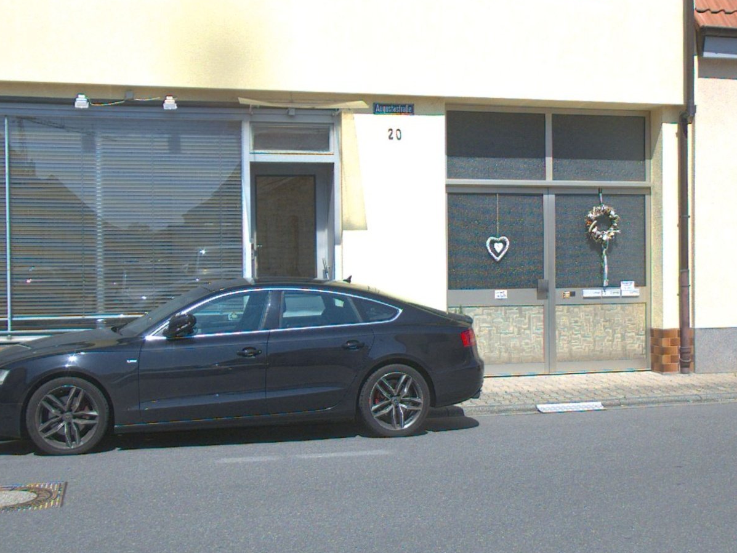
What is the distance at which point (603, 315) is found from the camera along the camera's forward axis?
42.0 ft

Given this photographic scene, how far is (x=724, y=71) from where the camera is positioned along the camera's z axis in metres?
12.7

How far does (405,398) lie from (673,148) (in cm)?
583

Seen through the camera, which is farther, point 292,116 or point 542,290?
point 542,290

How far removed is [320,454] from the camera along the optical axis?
809cm

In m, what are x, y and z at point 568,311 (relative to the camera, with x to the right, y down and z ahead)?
(2.57, 0.43, 12.71)

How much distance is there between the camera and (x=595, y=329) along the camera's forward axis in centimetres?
1279

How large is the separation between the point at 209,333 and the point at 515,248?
4386mm

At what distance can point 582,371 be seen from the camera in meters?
12.7

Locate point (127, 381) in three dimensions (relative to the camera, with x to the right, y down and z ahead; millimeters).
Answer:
(-1995, 828, 8317)

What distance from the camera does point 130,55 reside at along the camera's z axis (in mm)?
10994

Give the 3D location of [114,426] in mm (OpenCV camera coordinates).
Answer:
(-2189, 1235, 8661)

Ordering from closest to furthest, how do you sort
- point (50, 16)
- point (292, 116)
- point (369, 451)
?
point (369, 451) < point (50, 16) < point (292, 116)

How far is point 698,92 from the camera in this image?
12.6 meters

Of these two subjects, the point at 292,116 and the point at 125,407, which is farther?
the point at 292,116

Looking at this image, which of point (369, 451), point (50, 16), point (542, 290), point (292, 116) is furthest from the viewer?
point (542, 290)

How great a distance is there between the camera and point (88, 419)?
830cm

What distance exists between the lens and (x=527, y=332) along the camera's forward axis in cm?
1258

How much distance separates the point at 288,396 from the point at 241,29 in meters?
4.60

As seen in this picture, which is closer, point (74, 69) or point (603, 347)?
point (74, 69)

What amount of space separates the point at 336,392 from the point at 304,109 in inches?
160

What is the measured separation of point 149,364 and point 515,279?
5.55 m

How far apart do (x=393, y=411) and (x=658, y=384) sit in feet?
14.9
